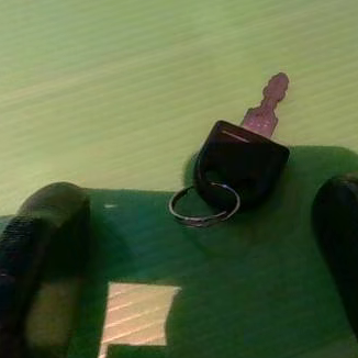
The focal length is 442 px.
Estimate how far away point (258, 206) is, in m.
0.108
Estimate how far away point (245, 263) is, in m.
0.103
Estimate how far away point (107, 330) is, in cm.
9.8
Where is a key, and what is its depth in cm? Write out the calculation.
Pixel: (242, 154)
Endpoints: (216, 124), (287, 159)
Apparent size = √((287 - 216)² + (159 - 124)²) = 79 px
Physical size ≈ 2.0 cm
Depth = focal length · physical size / apparent size = 442 · 2.0 / 79 = 11.2 cm
